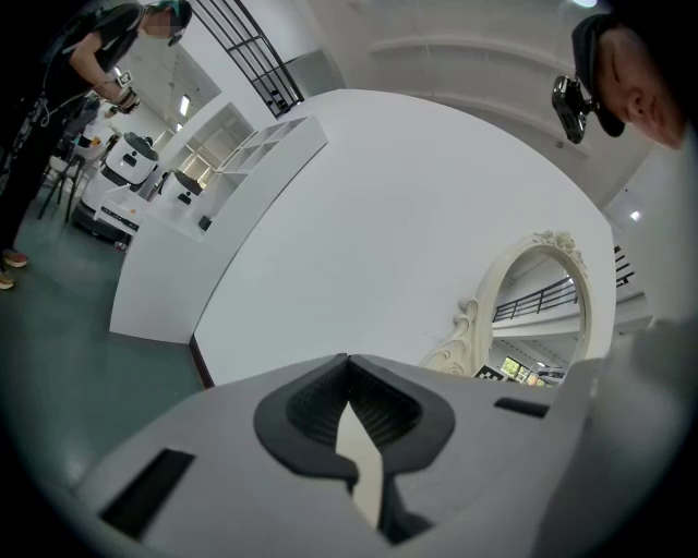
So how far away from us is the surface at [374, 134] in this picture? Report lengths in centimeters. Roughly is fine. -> 96
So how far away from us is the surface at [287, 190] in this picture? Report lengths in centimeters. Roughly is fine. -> 103
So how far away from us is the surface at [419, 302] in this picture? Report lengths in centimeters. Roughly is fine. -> 54
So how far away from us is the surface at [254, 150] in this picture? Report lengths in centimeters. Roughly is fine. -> 109
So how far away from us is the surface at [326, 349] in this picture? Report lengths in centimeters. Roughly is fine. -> 59
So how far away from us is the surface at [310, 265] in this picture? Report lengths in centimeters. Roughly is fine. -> 74
